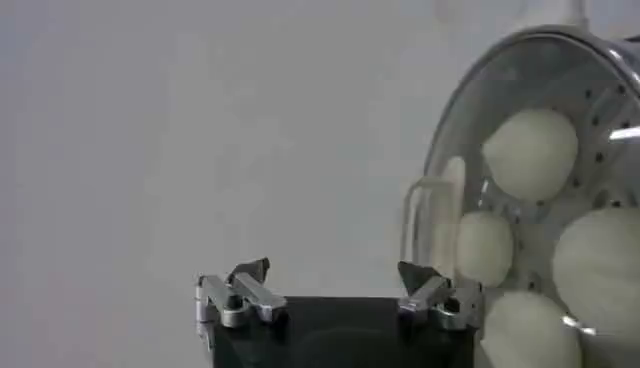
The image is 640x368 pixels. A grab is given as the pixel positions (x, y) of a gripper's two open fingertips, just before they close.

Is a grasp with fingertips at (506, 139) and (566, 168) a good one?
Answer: Yes

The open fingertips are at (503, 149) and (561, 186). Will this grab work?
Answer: Yes

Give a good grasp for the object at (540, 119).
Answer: [[513, 203], [545, 101]]

